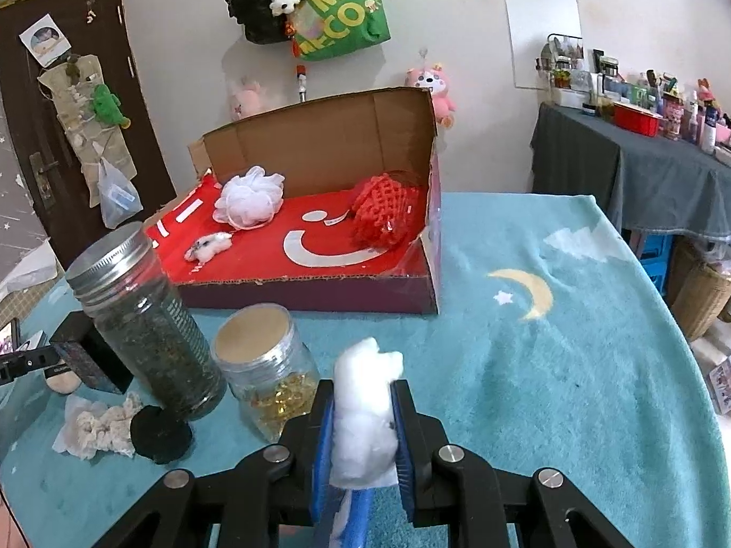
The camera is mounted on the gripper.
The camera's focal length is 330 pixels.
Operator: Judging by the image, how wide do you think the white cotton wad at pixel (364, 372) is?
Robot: approx. 0.7 in
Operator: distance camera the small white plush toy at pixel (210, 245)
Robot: approx. 14.5 in
